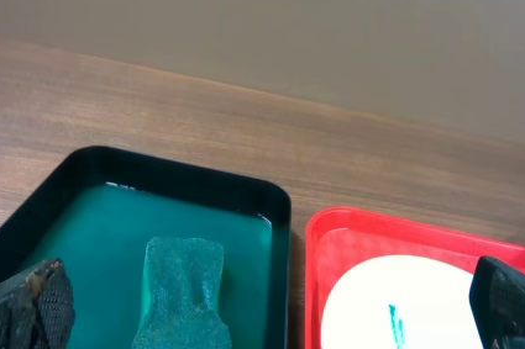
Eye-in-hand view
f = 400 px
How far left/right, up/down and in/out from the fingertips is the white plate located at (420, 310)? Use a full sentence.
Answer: The move that takes the tool tip to the white plate located at (420, 310), in its own frame, is 4.5 inches right, 7.3 inches down and 5.9 inches forward.
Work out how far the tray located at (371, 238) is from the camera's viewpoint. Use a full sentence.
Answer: The scene depth at the tray located at (371, 238) is 14.8 inches.
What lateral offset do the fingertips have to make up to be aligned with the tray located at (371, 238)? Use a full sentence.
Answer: I need to move sideways to line up with the tray located at (371, 238), and the move is 3.6 inches right.
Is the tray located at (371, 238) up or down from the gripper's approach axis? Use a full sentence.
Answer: To aim directly at the tray located at (371, 238), the end effector must shift, in its own frame, down.
